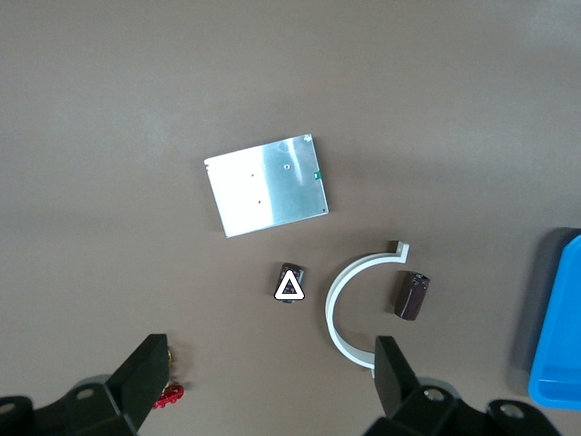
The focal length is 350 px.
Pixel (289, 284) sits 296 millimeters from the gripper's fingertips.
